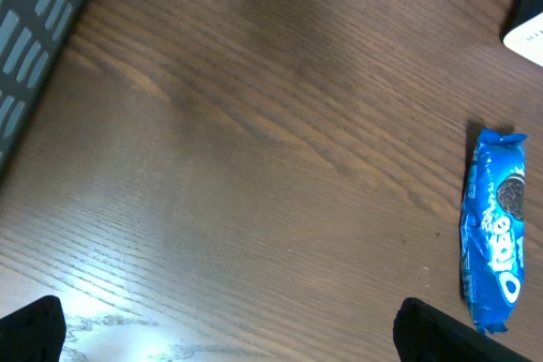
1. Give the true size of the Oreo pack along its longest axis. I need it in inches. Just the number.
8.1
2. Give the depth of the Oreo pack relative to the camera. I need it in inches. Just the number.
13.1
